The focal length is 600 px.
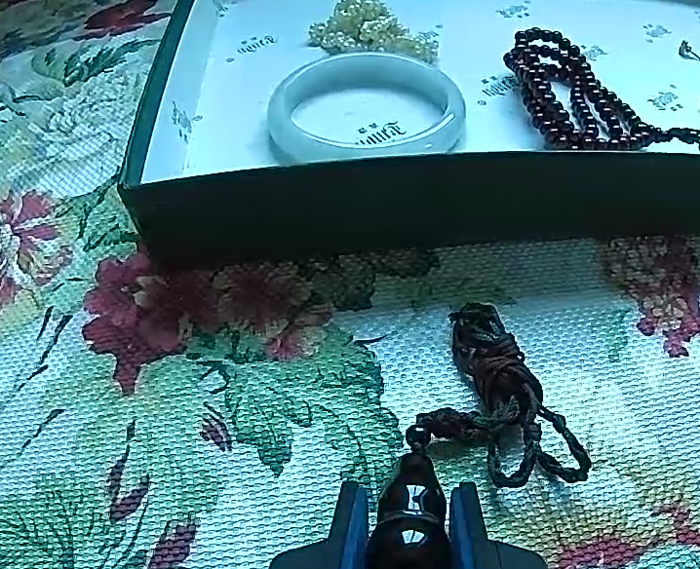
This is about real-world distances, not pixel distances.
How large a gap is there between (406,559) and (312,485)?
32 mm

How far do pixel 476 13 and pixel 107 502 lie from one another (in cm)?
26.0

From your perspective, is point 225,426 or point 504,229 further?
point 504,229

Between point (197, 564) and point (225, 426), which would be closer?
point (197, 564)

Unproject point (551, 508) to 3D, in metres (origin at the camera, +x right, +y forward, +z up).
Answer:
(0.045, 0.124, -0.050)

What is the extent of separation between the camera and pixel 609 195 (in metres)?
0.158

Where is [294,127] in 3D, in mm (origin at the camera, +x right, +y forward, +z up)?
(-19, 195, 52)

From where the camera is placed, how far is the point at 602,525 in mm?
120

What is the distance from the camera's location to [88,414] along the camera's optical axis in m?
0.146

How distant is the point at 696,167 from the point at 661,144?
6.3cm

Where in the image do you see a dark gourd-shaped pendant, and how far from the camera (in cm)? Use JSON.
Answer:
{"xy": [408, 530], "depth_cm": 10.9}

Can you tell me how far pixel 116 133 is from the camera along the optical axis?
222 millimetres

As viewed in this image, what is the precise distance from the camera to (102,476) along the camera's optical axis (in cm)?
13.5

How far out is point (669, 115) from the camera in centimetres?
21.6

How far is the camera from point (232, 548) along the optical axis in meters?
0.123

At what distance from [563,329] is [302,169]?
0.262 ft

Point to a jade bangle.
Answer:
(367, 121)

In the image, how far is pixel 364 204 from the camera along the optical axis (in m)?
0.156

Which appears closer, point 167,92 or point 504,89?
point 167,92
